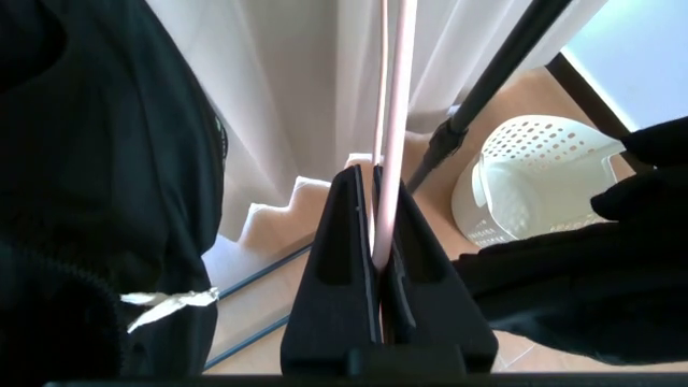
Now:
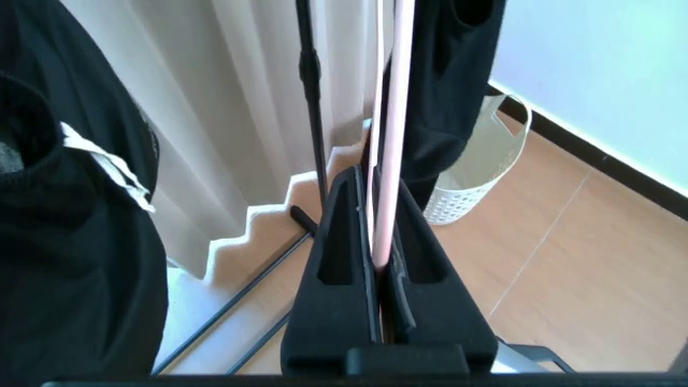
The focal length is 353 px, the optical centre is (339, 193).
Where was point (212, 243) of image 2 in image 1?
[252, 205]
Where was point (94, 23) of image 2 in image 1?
[180, 12]
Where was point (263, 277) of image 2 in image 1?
[297, 254]
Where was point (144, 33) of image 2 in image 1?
[237, 13]
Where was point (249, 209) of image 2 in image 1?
[298, 178]
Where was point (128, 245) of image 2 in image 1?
[179, 322]
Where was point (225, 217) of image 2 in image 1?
[270, 190]
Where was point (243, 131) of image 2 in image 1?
[318, 119]
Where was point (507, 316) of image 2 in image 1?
[533, 367]
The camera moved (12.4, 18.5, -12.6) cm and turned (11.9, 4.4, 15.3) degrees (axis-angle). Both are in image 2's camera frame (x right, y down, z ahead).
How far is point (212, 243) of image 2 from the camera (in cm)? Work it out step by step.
In image 1: (252, 205)
Lens distortion: small
Without the rotation = (252, 205) rotated by (-11.9, -4.4, -15.3) degrees = (236, 308)
Parallax in y = 308 - 243 = 65 px
Pixels from centre = 308 - 193 = 115 px
Depth = (focal length · move down - pixels from centre · move ahead) / parallax = (353 · 18.5 - 115 · (-12.6)) / 65 = (6530.5 - (-1449)) / 65 = 7979.5 / 65 = 122.8 cm
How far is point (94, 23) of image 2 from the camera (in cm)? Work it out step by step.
In image 1: (180, 12)
Lens distortion: small
Without the rotation = (180, 12) rotated by (-11.9, -4.4, -15.3) degrees = (126, 140)
Parallax in y = 140 - 23 = 117 px
Pixels from centre = 140 - 193 = -53 px
Depth = (focal length · move down - pixels from centre · move ahead) / parallax = (353 · 18.5 - (-53) · (-12.6)) / 117 = (6530.5 - 667.8) / 117 = 5862.7 / 117 = 50.1 cm
